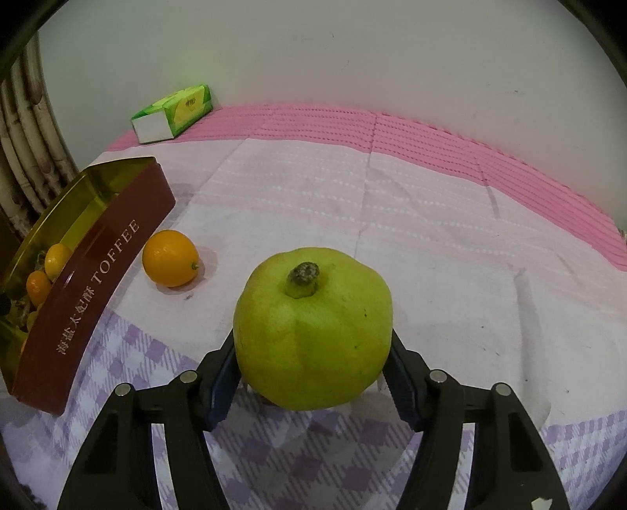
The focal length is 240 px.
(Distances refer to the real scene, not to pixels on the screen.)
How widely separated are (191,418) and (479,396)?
97mm

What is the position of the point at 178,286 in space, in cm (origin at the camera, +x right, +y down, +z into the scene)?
(-8.3, 1.2, 13.4)

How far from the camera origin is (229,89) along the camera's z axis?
33.1 cm

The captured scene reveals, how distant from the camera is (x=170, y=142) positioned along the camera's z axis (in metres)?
0.291

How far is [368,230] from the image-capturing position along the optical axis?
16.6 cm

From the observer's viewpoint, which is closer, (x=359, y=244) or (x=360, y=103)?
(x=359, y=244)

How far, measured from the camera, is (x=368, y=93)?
29.0 cm

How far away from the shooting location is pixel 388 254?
0.154 metres

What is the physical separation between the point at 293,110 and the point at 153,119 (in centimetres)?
23.0

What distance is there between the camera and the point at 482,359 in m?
0.108

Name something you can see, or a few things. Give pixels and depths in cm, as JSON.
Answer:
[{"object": "green tissue box", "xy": [174, 112], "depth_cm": 27.7}, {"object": "large green fruit", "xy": [314, 330], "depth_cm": 6.8}]

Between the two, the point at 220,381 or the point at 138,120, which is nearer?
the point at 220,381

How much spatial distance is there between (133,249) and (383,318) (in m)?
0.186

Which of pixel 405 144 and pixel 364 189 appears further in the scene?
pixel 405 144

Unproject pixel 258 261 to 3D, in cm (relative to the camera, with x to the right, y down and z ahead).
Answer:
(-3.4, -0.3, 15.2)

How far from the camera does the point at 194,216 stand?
18.0 centimetres

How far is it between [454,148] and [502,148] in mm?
125

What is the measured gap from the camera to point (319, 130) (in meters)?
0.271
